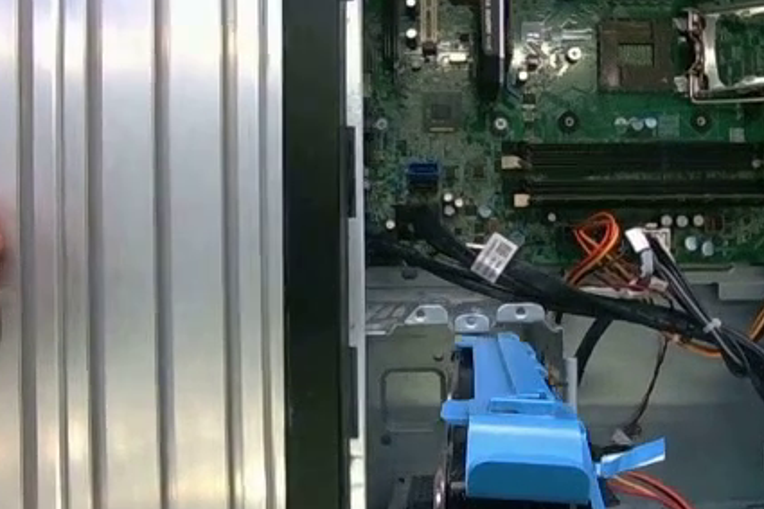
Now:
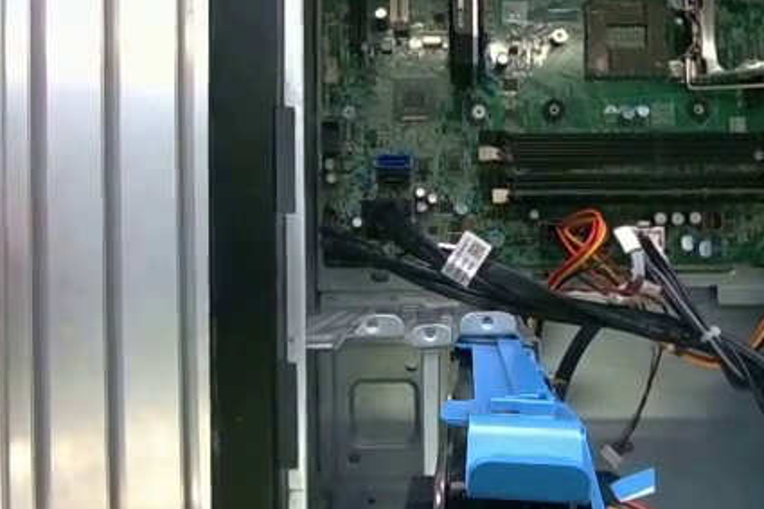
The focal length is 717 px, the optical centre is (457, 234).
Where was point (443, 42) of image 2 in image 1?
[468, 59]
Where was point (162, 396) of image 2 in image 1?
[208, 384]
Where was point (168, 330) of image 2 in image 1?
[213, 323]
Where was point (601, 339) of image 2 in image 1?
[612, 330]
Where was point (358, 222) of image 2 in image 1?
[391, 224]
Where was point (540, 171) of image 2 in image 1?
[557, 178]
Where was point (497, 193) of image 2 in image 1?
[518, 198]
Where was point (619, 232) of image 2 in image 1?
[630, 234]
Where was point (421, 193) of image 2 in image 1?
[448, 197]
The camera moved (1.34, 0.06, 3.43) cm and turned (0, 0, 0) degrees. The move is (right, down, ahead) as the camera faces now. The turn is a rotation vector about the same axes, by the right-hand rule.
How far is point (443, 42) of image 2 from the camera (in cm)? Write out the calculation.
In image 1: (468, 59)
Lens distortion: small
With the camera's turn undone = (468, 59) rotated by (0, 0, 0) degrees = (468, 59)
Parallax in x = 468 − 443 = 25 px
Pixels from centre = 468 − 457 = 11 px
Depth = (focal length × move right − pixels from centre × move ahead) ÷ parallax = (717 × 1.34 − 11 × 3.43) ÷ 25 = (960.78 − 37.73) ÷ 25 = 923.05 ÷ 25 = 36.9 cm
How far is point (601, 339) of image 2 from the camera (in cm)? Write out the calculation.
In image 1: (612, 330)
Lens distortion: small
With the camera's turn undone = (612, 330) rotated by (0, 0, 0) degrees = (612, 330)
Parallax in x = 612 − 601 = 11 px
Pixels from centre = 612 − 457 = 155 px
Depth = (focal length × move right − pixels from centre × move ahead) ÷ parallax = (717 × 1.34 − 155 × 3.43) ÷ 11 = (960.78 − 531.65) ÷ 11 = 429.13 ÷ 11 = 39.0 cm
